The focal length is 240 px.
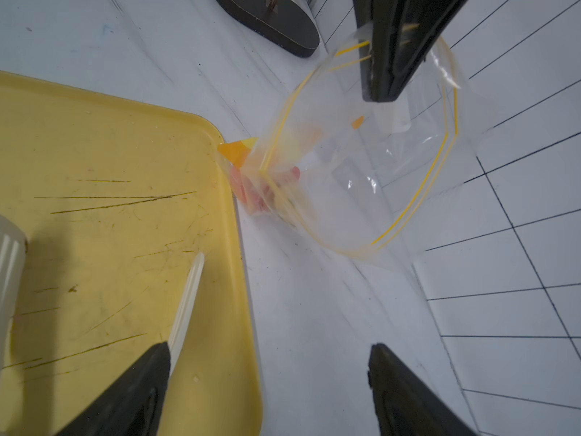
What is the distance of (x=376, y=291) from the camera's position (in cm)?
36.1

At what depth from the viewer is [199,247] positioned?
0.23 m

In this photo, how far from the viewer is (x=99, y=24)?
0.818ft

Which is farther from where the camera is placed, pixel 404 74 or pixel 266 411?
pixel 266 411

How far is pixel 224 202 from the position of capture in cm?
26.2

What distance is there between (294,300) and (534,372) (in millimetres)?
355

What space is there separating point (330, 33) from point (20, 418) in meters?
0.69

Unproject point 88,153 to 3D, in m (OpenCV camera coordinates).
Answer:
(-0.179, -0.054, 0.200)

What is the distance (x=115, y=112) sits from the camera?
0.23 m

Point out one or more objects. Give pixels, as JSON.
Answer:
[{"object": "resealable bag", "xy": [364, 169]}, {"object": "cookies", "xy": [261, 189]}]

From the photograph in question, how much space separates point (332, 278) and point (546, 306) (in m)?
0.28

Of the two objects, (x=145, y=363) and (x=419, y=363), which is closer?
(x=145, y=363)

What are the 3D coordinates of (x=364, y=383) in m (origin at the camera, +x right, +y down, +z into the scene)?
(0.085, 0.181, 0.294)

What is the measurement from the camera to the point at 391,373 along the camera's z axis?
0.261 ft

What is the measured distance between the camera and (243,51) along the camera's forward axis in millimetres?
374

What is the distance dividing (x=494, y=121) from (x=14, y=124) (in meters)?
0.55

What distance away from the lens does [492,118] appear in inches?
14.61

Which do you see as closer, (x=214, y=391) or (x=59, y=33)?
(x=214, y=391)
